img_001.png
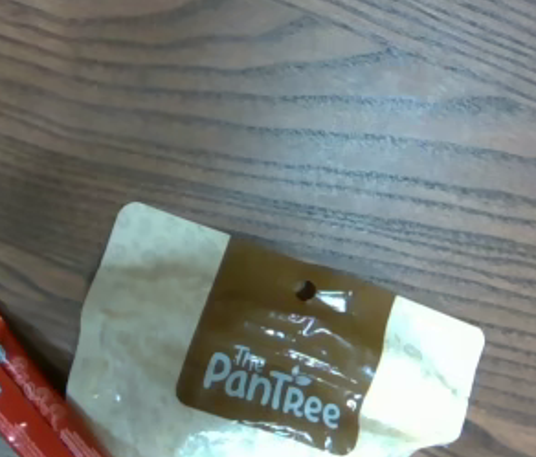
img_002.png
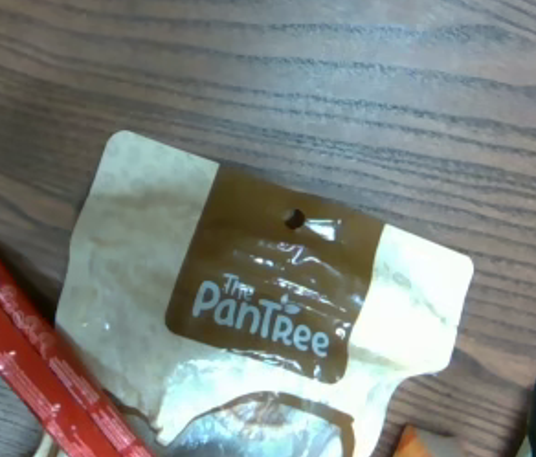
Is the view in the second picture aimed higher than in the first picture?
No.
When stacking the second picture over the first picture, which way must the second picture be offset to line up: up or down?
Down.
